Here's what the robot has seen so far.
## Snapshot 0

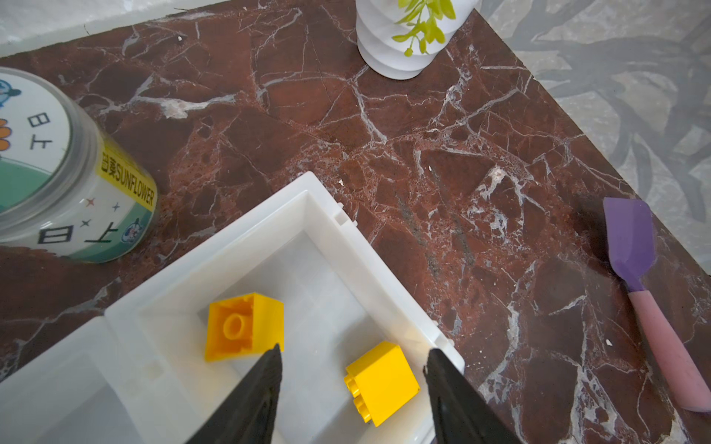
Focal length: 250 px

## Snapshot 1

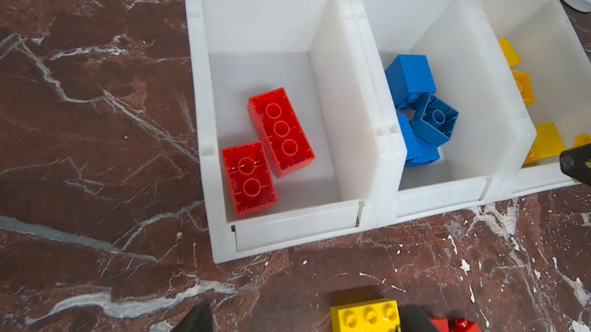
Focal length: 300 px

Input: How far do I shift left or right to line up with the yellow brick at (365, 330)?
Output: Right: 4.5 centimetres.
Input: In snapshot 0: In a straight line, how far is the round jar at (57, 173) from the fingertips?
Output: 16.2 centimetres.
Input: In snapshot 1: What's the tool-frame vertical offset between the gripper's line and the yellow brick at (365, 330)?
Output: Down: 11.8 centimetres.
